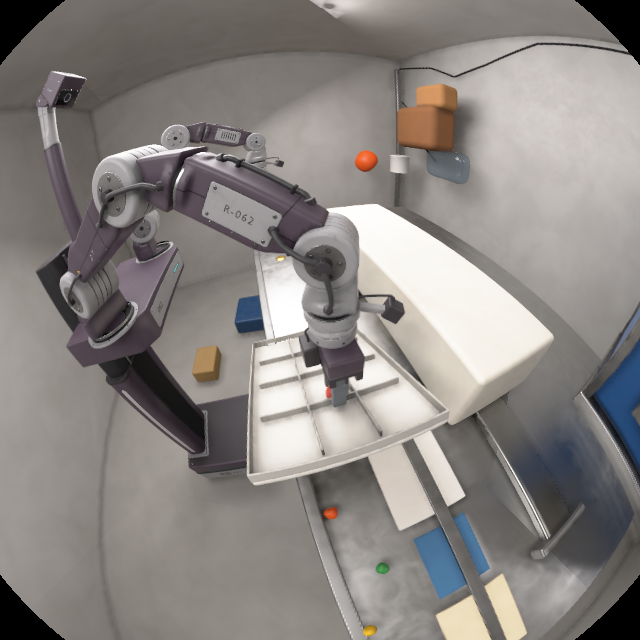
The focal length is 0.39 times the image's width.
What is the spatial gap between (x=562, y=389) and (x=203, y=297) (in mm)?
2900

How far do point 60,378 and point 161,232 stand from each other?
1871 mm

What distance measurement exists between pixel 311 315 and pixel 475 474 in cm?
50.5

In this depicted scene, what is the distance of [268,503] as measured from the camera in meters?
1.031

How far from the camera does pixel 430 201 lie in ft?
7.340

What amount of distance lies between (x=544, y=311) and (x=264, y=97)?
9.059ft

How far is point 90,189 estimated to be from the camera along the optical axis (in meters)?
1.367

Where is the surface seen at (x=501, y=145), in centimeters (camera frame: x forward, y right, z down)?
(115.0, 135.2, -130.0)

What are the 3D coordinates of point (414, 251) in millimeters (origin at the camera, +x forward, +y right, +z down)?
(702, 291, -211)

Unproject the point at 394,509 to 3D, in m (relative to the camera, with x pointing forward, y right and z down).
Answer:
(0.367, 0.146, 0.370)

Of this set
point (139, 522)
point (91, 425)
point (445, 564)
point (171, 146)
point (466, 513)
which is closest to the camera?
point (445, 564)

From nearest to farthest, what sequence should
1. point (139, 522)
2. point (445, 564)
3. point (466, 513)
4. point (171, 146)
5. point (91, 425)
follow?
point (445, 564) → point (466, 513) → point (171, 146) → point (139, 522) → point (91, 425)

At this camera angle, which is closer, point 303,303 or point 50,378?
point 303,303

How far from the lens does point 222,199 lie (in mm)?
196

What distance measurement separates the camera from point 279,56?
138.0 centimetres

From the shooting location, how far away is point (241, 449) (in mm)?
1052

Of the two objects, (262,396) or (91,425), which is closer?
(262,396)

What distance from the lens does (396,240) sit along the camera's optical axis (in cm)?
76.5

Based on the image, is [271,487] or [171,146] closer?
[171,146]

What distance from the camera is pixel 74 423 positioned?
94.8 centimetres

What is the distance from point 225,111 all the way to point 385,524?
2.928 metres

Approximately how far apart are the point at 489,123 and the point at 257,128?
2.089 meters

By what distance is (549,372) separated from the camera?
1.777 feet
